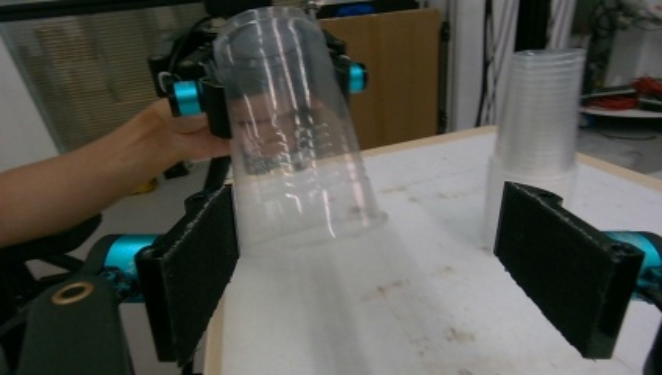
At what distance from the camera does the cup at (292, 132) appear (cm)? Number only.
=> 12.2
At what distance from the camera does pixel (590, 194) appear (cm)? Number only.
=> 40.5
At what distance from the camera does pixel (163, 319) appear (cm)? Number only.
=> 6.6
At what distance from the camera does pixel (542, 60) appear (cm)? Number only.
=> 25.0
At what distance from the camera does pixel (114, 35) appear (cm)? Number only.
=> 197.3
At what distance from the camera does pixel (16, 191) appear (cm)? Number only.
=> 34.4
